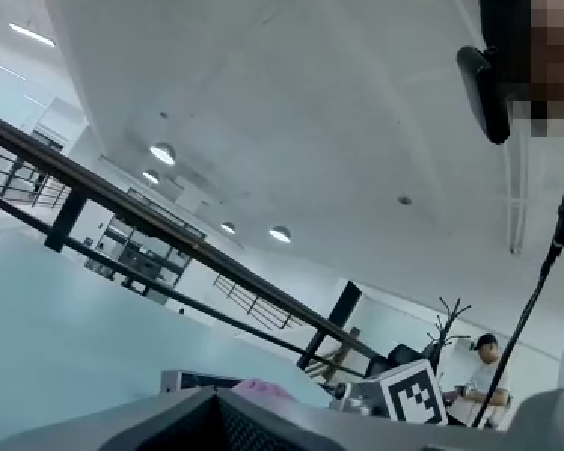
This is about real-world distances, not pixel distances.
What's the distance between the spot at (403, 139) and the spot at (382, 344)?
Roughly 3.95 metres.
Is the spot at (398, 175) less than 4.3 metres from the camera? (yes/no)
Yes.
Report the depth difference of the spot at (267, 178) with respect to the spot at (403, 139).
Roughly 1.73 metres.
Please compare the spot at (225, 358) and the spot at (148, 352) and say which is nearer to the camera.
The spot at (148, 352).
